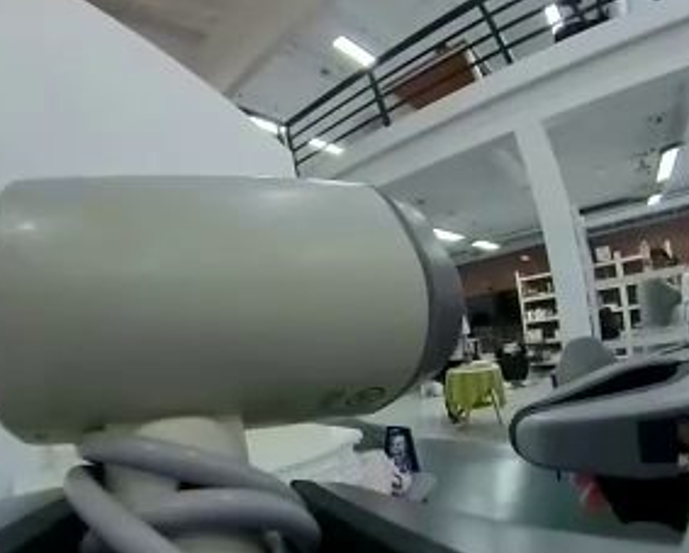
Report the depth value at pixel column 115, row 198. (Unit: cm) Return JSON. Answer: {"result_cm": 8.1}
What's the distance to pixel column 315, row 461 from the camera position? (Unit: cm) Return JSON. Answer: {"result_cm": 96.2}
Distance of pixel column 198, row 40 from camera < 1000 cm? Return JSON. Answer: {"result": true}
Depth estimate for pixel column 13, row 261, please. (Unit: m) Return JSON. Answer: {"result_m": 0.060}
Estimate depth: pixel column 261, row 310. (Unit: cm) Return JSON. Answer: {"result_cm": 8.4}
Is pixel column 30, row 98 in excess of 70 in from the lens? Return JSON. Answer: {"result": false}
